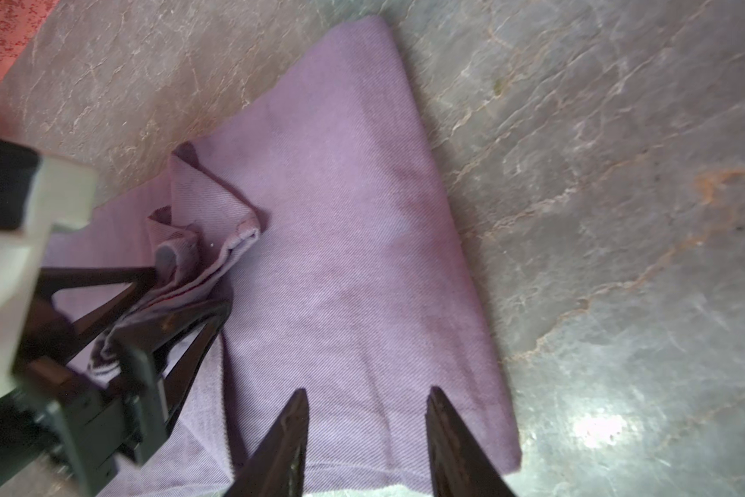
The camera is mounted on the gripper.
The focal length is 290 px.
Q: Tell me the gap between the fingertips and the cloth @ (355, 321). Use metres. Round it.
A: Distance is 0.08 metres.
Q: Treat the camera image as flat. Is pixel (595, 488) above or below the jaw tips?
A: Pixel (595, 488) appears below the jaw tips in the camera image.
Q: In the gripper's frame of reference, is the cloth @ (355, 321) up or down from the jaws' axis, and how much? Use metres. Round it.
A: You'd move 0.03 metres down.
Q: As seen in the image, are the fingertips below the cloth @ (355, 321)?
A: Yes.
